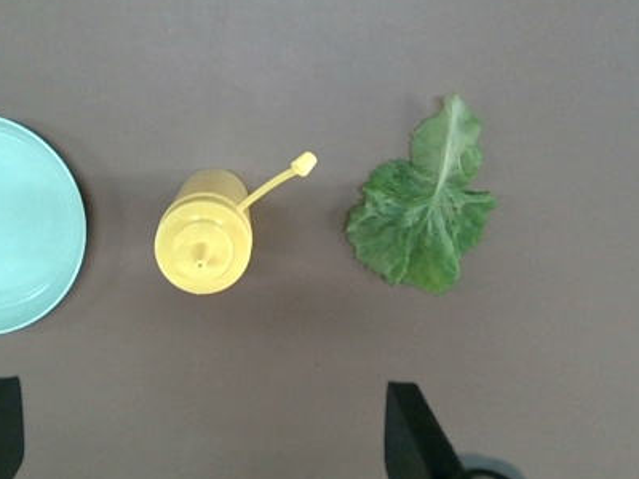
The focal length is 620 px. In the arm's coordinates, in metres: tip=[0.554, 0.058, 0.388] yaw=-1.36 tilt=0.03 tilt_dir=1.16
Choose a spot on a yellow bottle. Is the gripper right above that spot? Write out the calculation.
Yellow bottle: pixel (203, 237)
Going straight down, the gripper lands at: (239, 229)
Error right in the image ~ -0.022 m
Error up in the image ~ -0.003 m
Image right, in the arm's axes = (cos(yaw), sin(yaw)) = (cos(-1.36), sin(-1.36)) = (0.209, -0.978)
Image up, in the arm's axes = (-sin(yaw), cos(yaw)) = (0.978, 0.209)
Move = error right * image right + error up * image up = -0.022 * (0.209, -0.978) + (-0.003) * (0.978, 0.209) = (-0.008, 0.021) m
New position = tip + move = (0.554, 0.058) + (-0.008, 0.021) = (0.546, 0.079) m
Distance to move = sqrt((-0.008)**2 + 0.021**2) = 0.022 m
Lined up (within 0.02 m)? 0.022 >= 0.02, so no
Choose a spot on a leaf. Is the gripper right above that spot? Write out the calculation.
Leaf: pixel (412, 225)
Going straight down, the gripper lands at: (239, 229)
Error right in the image ~ 0.146 m
Error up in the image ~ -0.027 m
Image right, in the arm's axes = (cos(yaw), sin(yaw)) = (cos(-1.36), sin(-1.36)) = (0.209, -0.978)
Image up, in the arm's axes = (-sin(yaw), cos(yaw)) = (0.978, 0.209)
Move = error right * image right + error up * image up = 0.146 * (0.209, -0.978) + (-0.027) * (0.978, 0.209) = (0.004, -0.148) m
New position = tip + move = (0.554, 0.058) + (0.004, -0.148) = (0.558, -0.090) m
Distance to move = sqrt(0.004**2 + (-0.148)**2) = 0.148 m
Lined up (within 0.02 m)? 0.148 >= 0.02, so no
